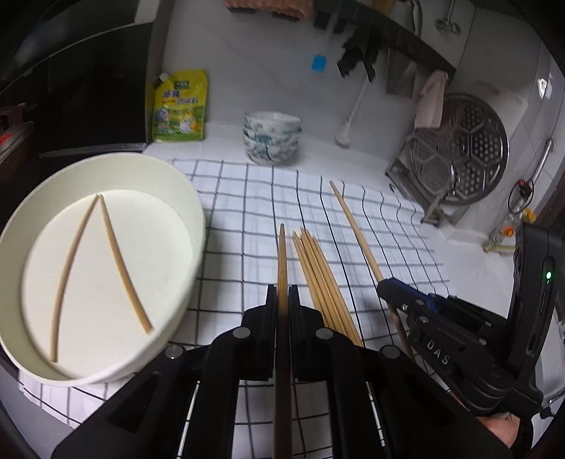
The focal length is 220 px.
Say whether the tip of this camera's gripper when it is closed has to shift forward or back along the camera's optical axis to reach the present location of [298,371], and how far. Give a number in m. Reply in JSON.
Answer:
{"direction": "back", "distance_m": 0.063}

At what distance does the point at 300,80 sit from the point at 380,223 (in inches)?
14.60

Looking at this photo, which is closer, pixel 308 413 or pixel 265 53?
pixel 308 413

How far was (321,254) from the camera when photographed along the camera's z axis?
30.2 cm

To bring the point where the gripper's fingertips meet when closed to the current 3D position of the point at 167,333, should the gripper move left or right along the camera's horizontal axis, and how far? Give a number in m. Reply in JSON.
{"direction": "left", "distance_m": 0.087}

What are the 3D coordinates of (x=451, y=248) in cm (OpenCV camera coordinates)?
(44.0, 3.0, 43.6)

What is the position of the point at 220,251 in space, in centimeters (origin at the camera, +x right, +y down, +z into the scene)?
(-7.8, 1.8, 26.5)

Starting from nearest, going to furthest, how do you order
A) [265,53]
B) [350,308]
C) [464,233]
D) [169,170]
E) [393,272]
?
[169,170], [350,308], [393,272], [265,53], [464,233]

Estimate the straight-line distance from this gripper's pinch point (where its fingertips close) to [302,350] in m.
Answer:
0.057

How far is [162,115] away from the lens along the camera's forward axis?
1.263ft

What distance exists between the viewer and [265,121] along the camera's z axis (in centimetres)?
34.9

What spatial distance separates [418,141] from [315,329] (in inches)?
24.35

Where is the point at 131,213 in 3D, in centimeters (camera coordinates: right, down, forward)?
(-19.9, -3.1, 23.4)

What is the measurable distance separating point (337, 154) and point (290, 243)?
369mm

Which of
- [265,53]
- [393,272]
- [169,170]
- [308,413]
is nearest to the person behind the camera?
[308,413]

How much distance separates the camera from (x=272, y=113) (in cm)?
42.8

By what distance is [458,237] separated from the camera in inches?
18.14

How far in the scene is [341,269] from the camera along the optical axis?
297 millimetres

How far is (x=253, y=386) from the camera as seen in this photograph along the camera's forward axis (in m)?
0.167

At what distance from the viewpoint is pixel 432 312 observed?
0.120m

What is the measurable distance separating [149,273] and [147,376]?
0.170 meters

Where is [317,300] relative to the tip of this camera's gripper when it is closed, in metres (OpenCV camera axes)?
(0.042, 0.042, 0.118)

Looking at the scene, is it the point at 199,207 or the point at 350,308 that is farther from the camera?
the point at 350,308

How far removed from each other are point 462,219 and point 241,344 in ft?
2.012

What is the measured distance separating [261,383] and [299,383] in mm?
38

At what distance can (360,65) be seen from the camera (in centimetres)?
37.2

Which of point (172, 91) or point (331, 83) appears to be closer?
point (172, 91)
